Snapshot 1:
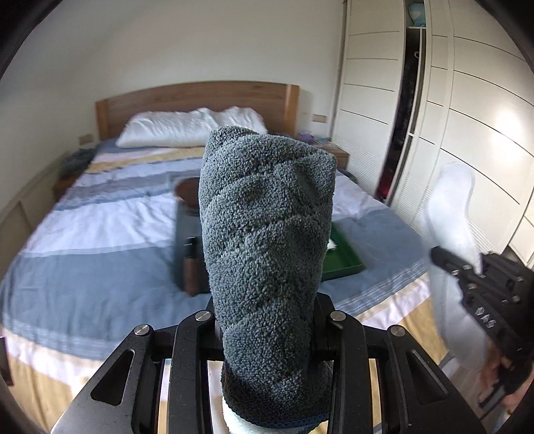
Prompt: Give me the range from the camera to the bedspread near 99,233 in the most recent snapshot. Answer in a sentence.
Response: The depth of the bedspread near 99,233 in the most recent snapshot is 51.6 cm.

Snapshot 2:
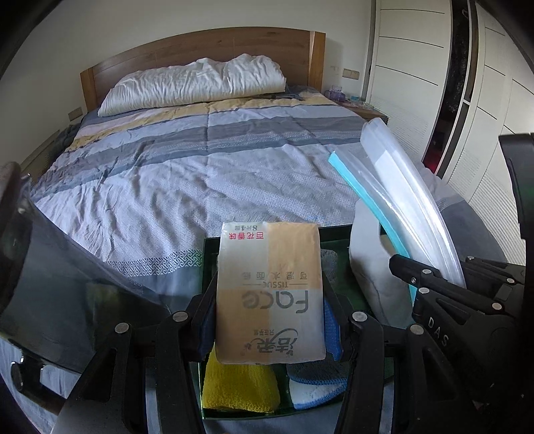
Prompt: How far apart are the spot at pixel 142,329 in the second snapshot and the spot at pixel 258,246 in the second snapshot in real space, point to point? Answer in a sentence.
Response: The Euclidean distance from the spot at pixel 142,329 in the second snapshot to the spot at pixel 258,246 in the second snapshot measures 6.8 cm.

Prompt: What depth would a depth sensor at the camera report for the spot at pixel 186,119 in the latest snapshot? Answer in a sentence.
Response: The depth of the spot at pixel 186,119 in the latest snapshot is 75.1 cm.

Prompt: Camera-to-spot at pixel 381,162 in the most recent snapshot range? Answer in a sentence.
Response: The camera depth at the spot at pixel 381,162 in the most recent snapshot is 15.3 cm.

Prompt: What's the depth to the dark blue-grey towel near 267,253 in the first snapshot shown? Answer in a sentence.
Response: Relative to the camera, the dark blue-grey towel near 267,253 in the first snapshot shown sits at a depth of 7.2 cm.

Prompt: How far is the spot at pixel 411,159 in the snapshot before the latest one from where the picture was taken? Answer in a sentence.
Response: In camera coordinates, the spot at pixel 411,159 in the snapshot before the latest one has a depth of 123.6 cm.

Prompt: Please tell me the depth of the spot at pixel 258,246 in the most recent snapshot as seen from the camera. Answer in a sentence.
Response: From the lens, the spot at pixel 258,246 in the most recent snapshot is about 10.0 cm away.

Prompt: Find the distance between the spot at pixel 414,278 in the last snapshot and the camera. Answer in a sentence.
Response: Along the camera's viewing axis, the spot at pixel 414,278 in the last snapshot is 11.8 cm out.

